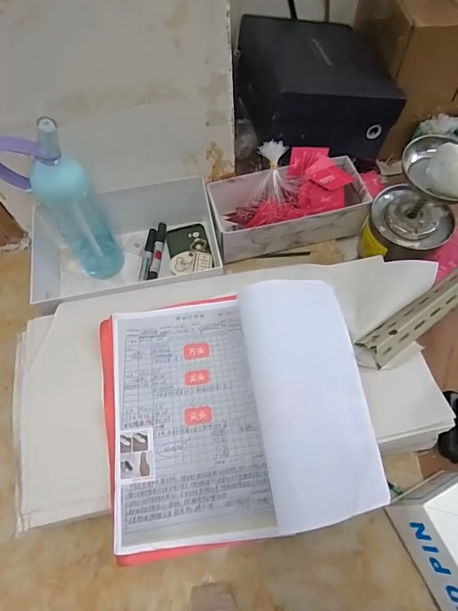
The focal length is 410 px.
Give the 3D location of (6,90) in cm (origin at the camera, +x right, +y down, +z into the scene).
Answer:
(-28.8, -27.9, 53.5)

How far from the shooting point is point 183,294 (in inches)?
24.58

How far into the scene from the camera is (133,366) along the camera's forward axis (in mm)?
567

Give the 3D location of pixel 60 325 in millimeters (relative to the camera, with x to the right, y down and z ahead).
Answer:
(-248, 29, 607)

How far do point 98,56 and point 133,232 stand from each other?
0.339 m

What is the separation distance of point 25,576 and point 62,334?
33.4 centimetres

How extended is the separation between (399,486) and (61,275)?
2.230ft

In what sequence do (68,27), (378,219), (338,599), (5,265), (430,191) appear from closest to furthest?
(68,27)
(338,599)
(430,191)
(378,219)
(5,265)

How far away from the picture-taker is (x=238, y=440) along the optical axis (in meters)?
0.526

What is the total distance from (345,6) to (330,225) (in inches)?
20.23

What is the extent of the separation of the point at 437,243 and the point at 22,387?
2.257ft

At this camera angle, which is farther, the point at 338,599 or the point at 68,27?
the point at 338,599

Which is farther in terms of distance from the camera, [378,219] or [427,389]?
[378,219]

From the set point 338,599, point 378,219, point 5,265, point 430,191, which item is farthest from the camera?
point 5,265

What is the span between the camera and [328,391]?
0.512 m

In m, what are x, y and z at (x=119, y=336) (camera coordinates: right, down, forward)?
(-0.154, 0.044, 0.580)

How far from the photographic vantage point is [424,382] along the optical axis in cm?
55.6

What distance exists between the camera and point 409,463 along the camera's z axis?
0.625m

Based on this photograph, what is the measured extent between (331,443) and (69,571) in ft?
1.327

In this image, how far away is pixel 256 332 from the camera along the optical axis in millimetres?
541

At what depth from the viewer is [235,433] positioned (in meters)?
0.529

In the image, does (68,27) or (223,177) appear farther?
(223,177)

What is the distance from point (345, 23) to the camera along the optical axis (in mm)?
911
